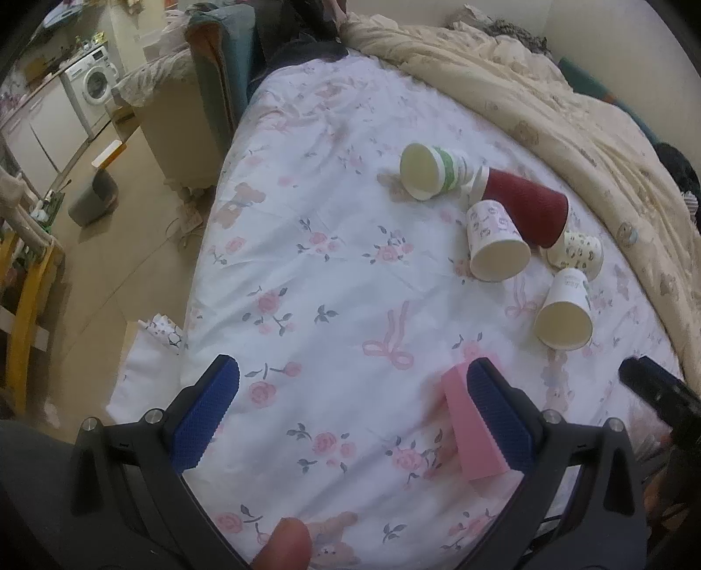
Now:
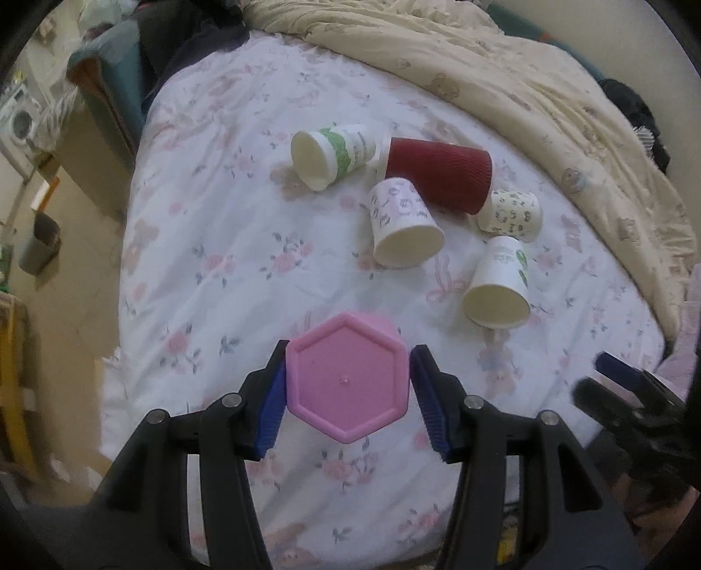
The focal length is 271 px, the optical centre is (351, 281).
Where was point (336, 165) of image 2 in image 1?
[444, 179]
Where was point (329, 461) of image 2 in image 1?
[401, 450]
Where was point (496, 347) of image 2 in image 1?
[556, 366]
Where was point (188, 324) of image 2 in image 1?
[283, 287]
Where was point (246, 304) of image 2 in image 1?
[347, 282]
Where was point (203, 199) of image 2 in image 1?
[313, 181]
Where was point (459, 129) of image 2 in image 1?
[536, 174]
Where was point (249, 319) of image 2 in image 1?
[349, 296]
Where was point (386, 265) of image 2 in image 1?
[476, 275]
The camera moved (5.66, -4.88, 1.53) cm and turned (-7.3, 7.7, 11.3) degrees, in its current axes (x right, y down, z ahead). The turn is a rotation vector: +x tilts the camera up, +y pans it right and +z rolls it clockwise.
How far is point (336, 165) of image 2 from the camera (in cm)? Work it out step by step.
Same point in image 1: (444, 179)
Lens distortion: too large to triangulate
Depth ≈ 26.5 cm
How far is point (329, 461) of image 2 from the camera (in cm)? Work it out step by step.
Same point in image 1: (401, 450)
Lens distortion: too large to triangulate
Depth ≈ 19.1 cm
